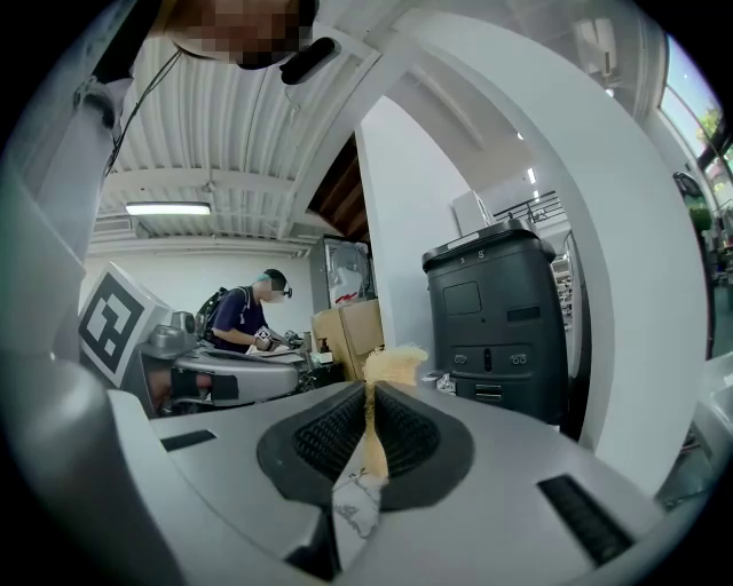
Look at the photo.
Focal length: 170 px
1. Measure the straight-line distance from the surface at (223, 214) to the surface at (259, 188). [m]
1.06 meters
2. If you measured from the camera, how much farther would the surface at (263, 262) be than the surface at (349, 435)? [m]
3.23 meters
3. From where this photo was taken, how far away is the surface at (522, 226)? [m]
0.49 meters
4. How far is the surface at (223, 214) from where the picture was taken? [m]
2.24 meters
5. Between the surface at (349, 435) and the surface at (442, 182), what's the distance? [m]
2.60 meters
